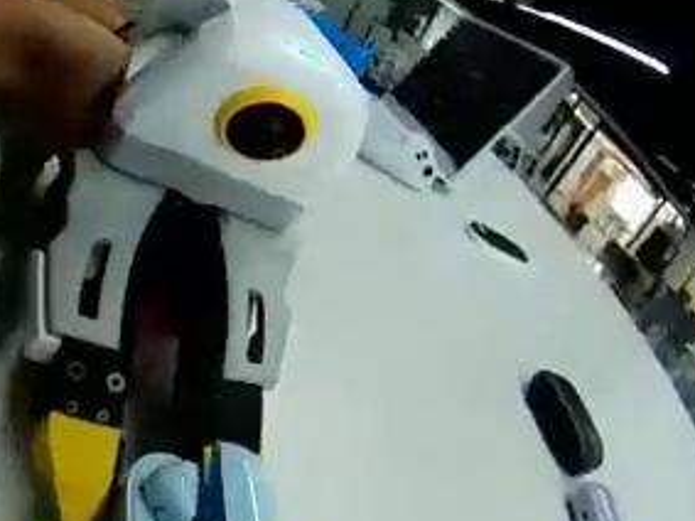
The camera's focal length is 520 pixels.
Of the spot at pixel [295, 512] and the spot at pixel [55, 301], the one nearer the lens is the spot at pixel [55, 301].
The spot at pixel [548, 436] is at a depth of 356 mm.
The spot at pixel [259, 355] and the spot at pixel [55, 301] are 67 mm apart.
